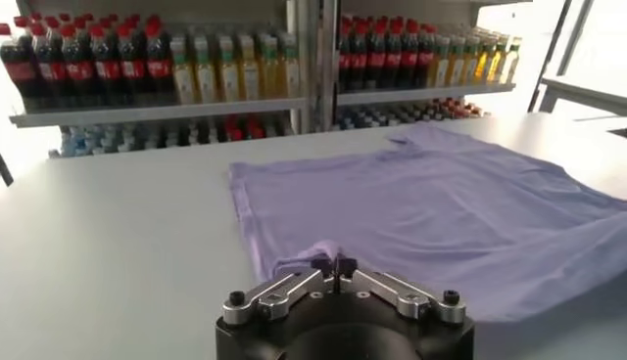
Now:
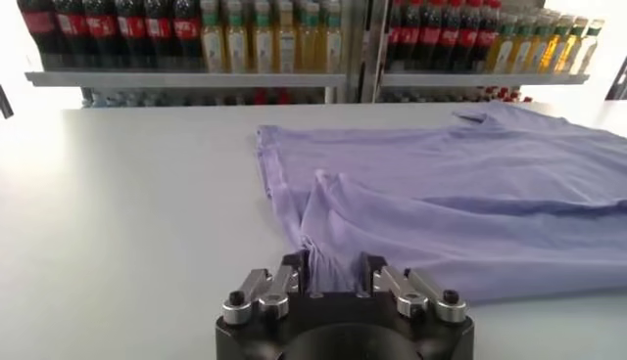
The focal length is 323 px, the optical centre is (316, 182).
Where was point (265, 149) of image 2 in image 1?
[235, 183]
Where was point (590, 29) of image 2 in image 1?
[511, 46]
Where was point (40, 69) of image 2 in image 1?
[23, 112]
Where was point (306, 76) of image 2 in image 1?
[270, 102]
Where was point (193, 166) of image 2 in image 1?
[181, 201]
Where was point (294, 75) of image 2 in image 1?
[259, 102]
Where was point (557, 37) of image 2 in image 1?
[486, 54]
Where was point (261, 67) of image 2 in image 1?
[228, 97]
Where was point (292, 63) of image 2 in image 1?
[256, 91]
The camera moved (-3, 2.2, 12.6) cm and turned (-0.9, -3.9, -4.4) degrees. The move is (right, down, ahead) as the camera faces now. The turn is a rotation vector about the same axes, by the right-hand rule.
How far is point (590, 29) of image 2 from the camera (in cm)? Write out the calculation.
Same point in image 1: (511, 46)
Lens distortion: small
Without the rotation = (511, 46) rotated by (0.9, 3.9, 4.4) degrees = (555, 51)
Parallax in x = 555 - 590 = -35 px
Pixels from centre = 555 - 316 = 239 px
Depth = (focal length * move right - pixels from centre * move ahead) / parallax = (323 * (-3) - 239 * 12.6) / (-35) = (-969 - 3011.4) / (-35) = -3980.4 / (-35) = 113.7 cm
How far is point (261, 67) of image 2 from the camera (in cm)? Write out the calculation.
Same point in image 1: (228, 97)
Lens distortion: small
Without the rotation = (228, 97) rotated by (0.9, 3.9, 4.4) degrees = (258, 87)
Parallax in y = 87 - 67 = 20 px
Pixels from centre = 87 - 182 = -95 px
Depth = (focal length * move down - pixels from centre * move ahead) / parallax = (323 * 2.2 - (-95) * 12.6) / 20 = (710.6 - (-1197)) / 20 = 1907.6 / 20 = 95.4 cm
